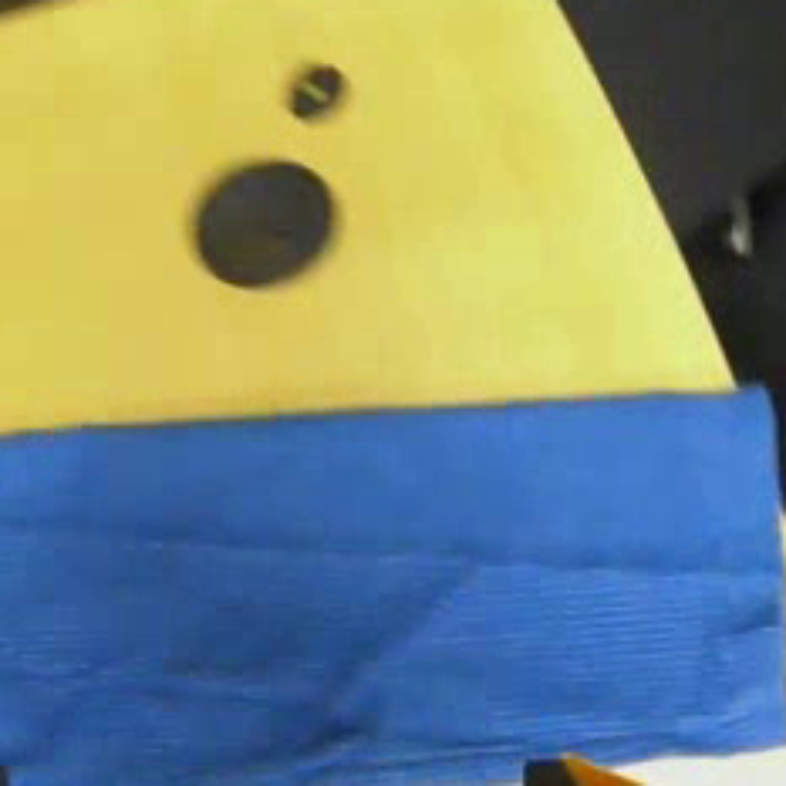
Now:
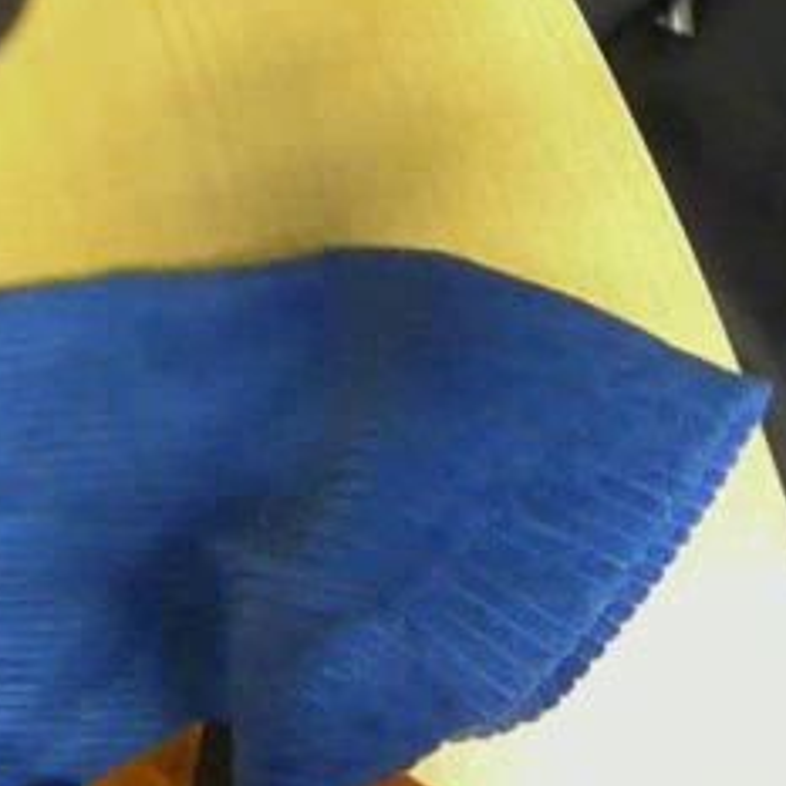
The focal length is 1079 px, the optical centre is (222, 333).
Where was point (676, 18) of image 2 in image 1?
[737, 238]
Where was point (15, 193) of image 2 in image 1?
[328, 362]
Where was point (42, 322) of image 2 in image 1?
[350, 444]
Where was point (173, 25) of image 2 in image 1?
[431, 259]
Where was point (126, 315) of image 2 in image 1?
[405, 443]
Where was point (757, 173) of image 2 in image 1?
out of view
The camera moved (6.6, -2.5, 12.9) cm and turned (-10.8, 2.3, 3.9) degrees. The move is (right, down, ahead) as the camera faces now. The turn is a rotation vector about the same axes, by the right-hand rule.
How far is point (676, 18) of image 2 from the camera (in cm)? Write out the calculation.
Match in image 1: (737, 238)
Lens distortion: too large to triangulate
Depth by eye ≈ 69.7 cm
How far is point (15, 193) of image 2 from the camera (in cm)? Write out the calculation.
Match in image 1: (328, 362)
Lens distortion: too large to triangulate
Depth by eye ≈ 23.4 cm
